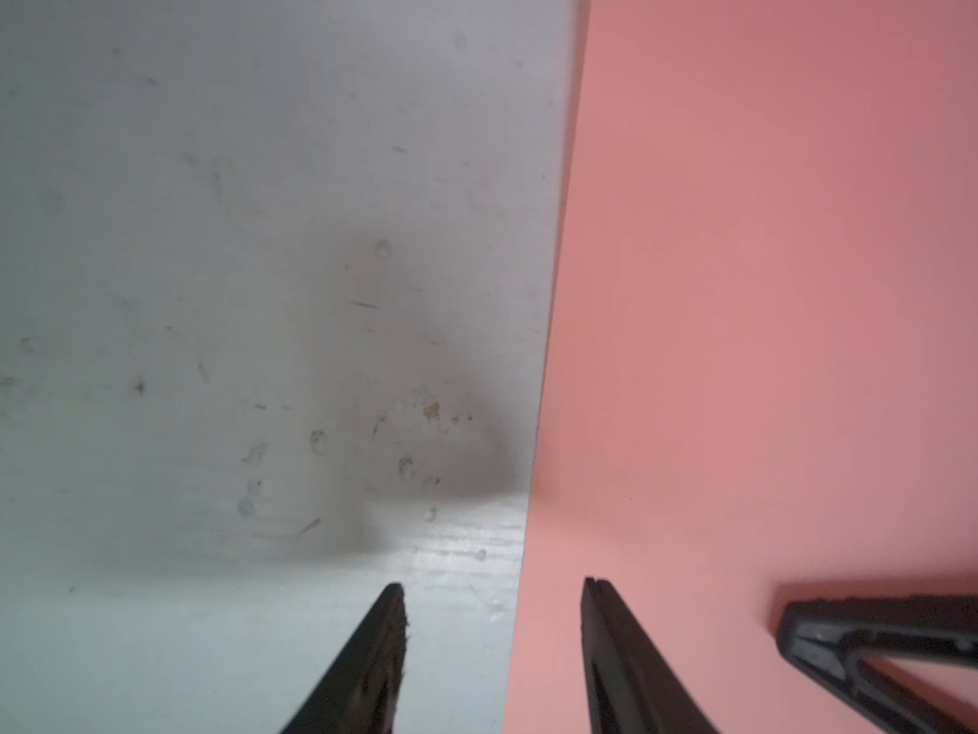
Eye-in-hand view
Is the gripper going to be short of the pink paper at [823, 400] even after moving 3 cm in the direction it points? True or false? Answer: True.
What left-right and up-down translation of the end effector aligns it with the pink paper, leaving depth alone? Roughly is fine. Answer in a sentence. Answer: Depth aside, aligning with the pink paper needs a move of 9 cm to the right and 3 cm up.
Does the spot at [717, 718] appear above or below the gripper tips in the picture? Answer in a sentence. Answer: In the picture, the spot at [717, 718] is below the gripper tips.
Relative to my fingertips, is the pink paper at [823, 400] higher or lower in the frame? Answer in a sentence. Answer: In the frame, the pink paper at [823, 400] appears higher than the fingertips.
